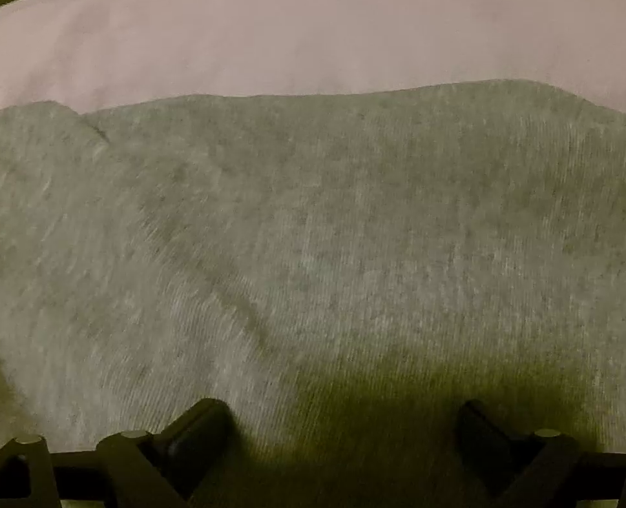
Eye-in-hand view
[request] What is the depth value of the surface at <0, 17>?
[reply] It's roughly 43.5 cm from the lens.
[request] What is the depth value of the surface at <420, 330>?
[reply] It's roughly 14.4 cm from the lens.
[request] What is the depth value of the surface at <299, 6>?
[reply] It's roughly 30.4 cm from the lens.
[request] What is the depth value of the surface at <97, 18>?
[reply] It's roughly 34.8 cm from the lens.
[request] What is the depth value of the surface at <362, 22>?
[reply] It's roughly 28.2 cm from the lens.
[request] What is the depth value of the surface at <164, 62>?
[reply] It's roughly 28.9 cm from the lens.
